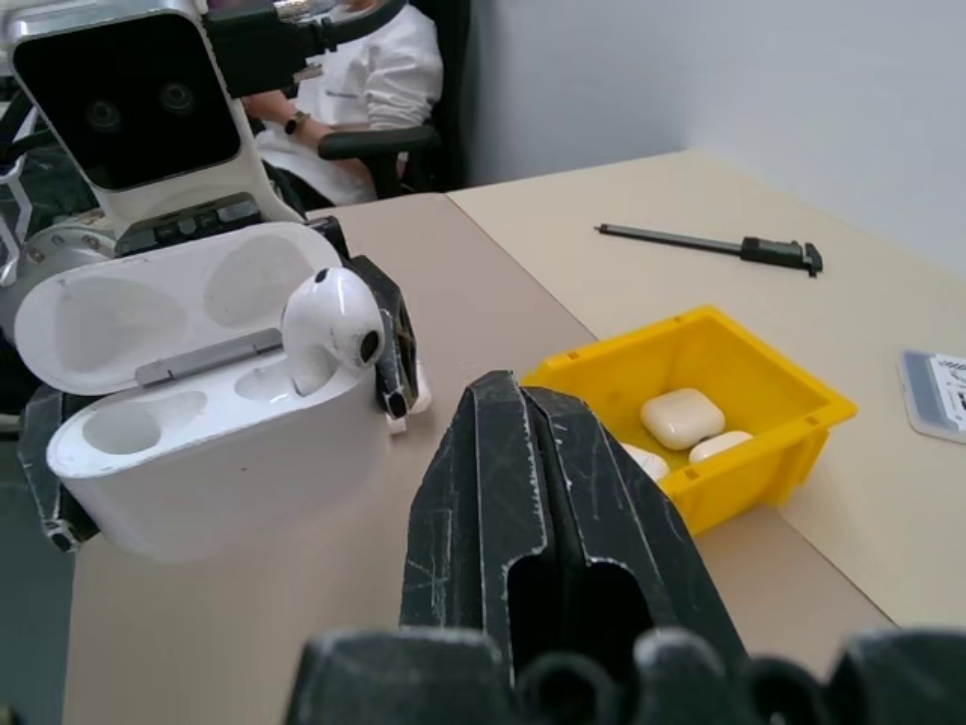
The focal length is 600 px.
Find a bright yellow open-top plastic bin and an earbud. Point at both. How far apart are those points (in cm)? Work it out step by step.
Bright yellow open-top plastic bin: pixel (702, 351), depth: about 40.0 cm
Earbud: pixel (329, 316), depth: about 9.9 cm
Gap across the image: about 17.7 cm
Depth gap = 40.0 - 9.9 = 30.1 cm
Total distance = sqrt(gap across the image^2 + depth gap^2) = sqrt(17.7^2 + 30.1^2) = 34.9 cm
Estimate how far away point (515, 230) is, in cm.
65.0
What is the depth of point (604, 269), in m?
0.583
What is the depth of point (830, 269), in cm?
59.1
